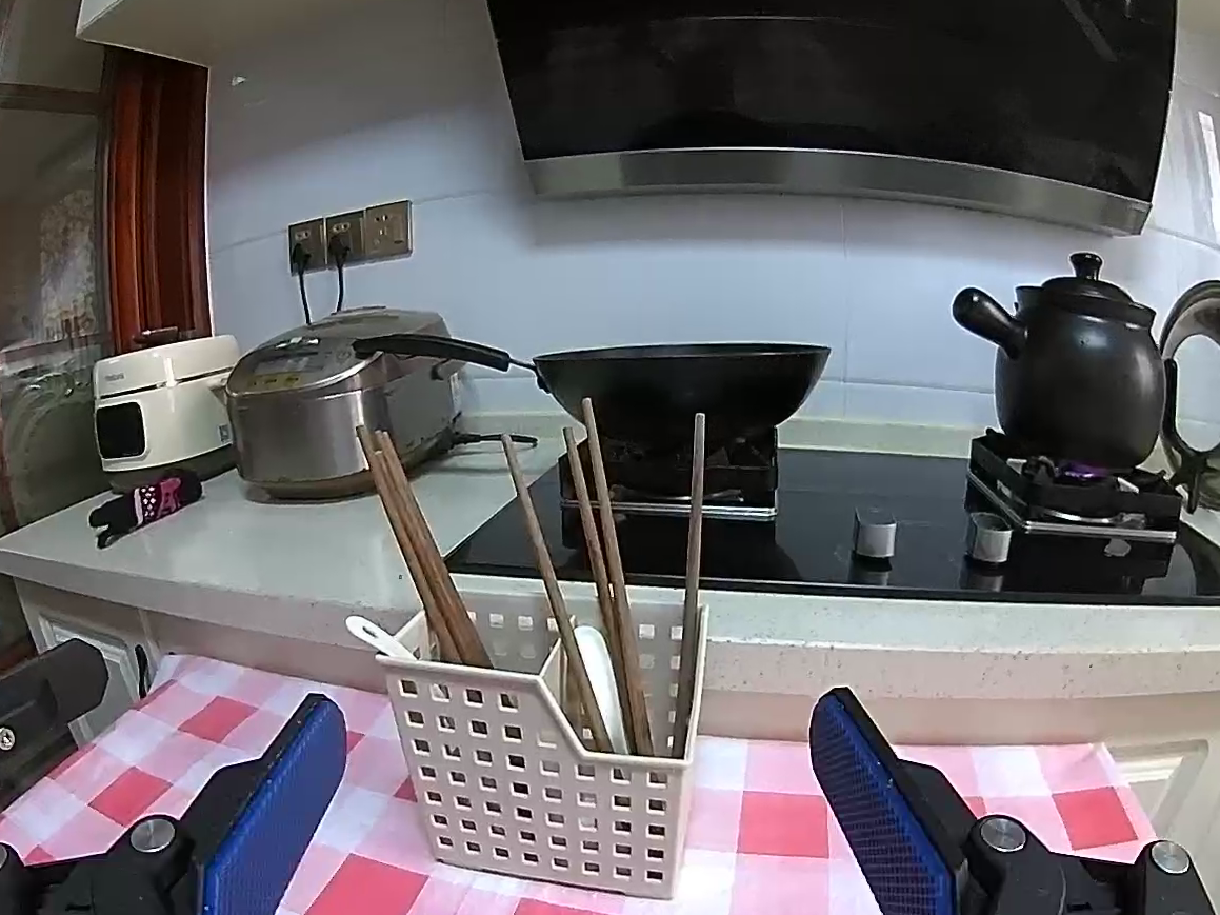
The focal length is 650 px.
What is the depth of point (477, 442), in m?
0.929
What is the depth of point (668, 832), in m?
0.291
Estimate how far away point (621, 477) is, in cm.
63.2
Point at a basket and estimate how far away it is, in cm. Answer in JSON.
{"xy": [513, 797], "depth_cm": 30.6}
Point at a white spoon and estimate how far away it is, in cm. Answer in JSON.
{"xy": [373, 635], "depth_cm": 29.7}
